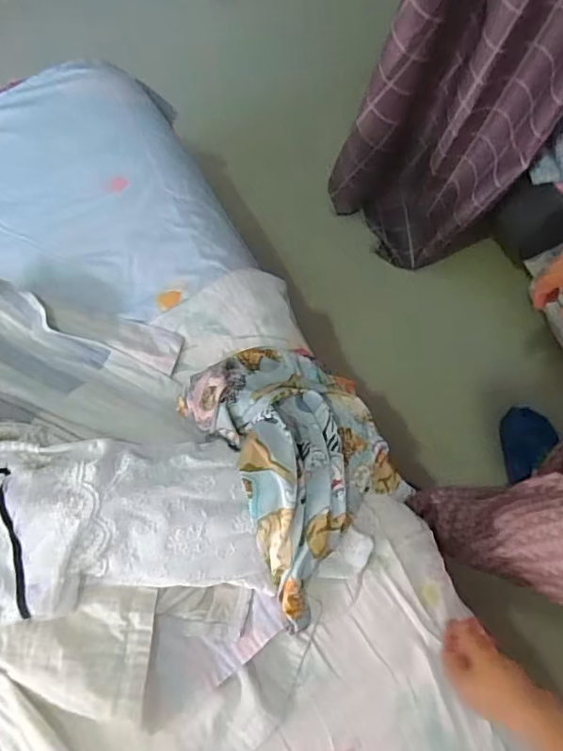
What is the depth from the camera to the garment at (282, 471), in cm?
69.3
